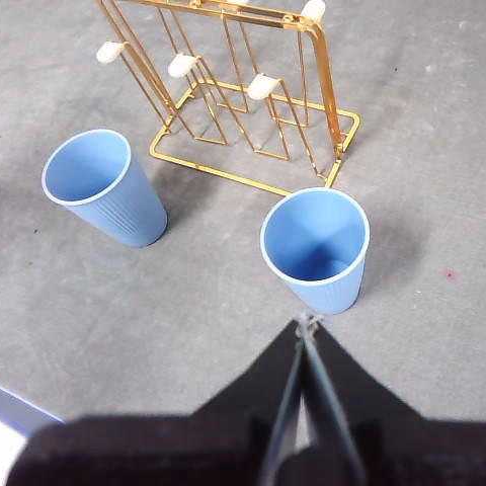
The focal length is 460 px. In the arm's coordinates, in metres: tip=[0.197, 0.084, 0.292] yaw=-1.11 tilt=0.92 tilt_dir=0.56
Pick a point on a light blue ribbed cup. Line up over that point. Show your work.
Light blue ribbed cup: at (92, 174)
Spot straight below the gripper: (352, 462)
Gap right in the image ≈ -0.246 m
Gap up in the image ≈ 0.255 m
Image right, in the arm's axes = (cos(yaw), sin(yaw)) = (cos(-1.11), sin(-1.11)) = (0.445, -0.896)
Image up, in the arm's axes = (-sin(yaw), cos(yaw)) = (0.896, 0.445)
Move = gap right · image right + gap up · image up = -0.246 · (0.445, -0.896) + 0.255 · (0.896, 0.445) = (0.119, 0.334) m
Target = tip + move = (0.197, 0.084) + (0.119, 0.334) = (0.316, 0.418) m
Length of the move = √(0.119² + 0.334²) = 0.355 m
Lined up already (within 0.02 m)? 0.355 ≥ 0.02, so no
